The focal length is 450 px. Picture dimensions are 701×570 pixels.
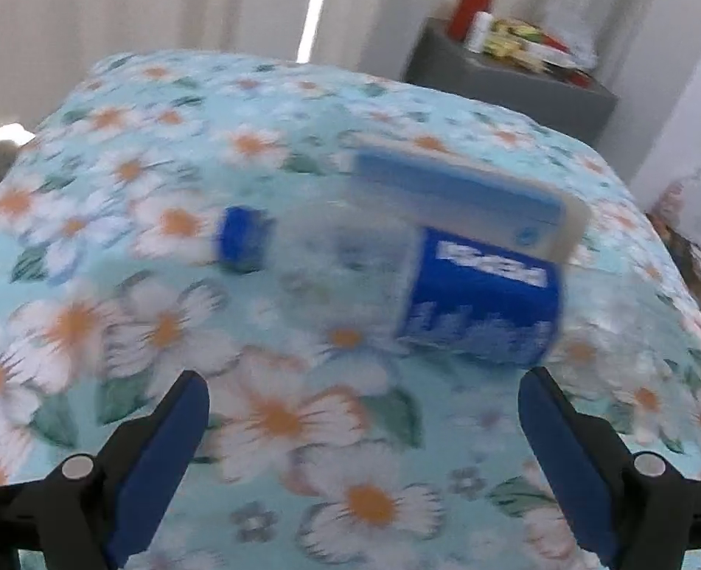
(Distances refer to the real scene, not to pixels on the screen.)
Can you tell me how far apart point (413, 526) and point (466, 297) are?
0.106 meters

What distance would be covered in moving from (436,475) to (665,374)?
0.205 m

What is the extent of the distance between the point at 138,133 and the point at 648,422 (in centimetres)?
41.5

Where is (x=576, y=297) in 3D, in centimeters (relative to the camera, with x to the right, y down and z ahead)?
(16.1, 1.1, 29.7)

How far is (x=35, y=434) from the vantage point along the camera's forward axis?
15.7 cm

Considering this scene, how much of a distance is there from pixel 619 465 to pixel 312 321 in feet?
0.594

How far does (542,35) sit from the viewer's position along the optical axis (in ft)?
3.455

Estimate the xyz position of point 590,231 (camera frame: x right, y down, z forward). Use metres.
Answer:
(0.213, -0.045, 0.361)

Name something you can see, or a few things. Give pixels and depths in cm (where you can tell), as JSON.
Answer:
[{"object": "table", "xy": [16, 246], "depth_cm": 21.4}, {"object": "clear bottle", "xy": [399, 290]}, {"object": "red jar", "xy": [472, 3], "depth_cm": 91.6}, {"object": "grey cabinet", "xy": [510, 84], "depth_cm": 91.8}, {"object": "floral cloth", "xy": [363, 497], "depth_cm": 18.0}]

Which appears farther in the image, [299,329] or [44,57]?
[44,57]

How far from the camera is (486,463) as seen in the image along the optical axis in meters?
0.203

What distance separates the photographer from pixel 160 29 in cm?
89.5

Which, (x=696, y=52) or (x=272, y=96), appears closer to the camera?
(x=272, y=96)

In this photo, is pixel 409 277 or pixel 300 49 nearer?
pixel 409 277

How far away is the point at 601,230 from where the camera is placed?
14.67 inches

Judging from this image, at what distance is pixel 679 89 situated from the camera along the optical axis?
0.956 meters

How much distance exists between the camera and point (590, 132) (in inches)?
44.17

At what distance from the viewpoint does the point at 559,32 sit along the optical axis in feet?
3.495
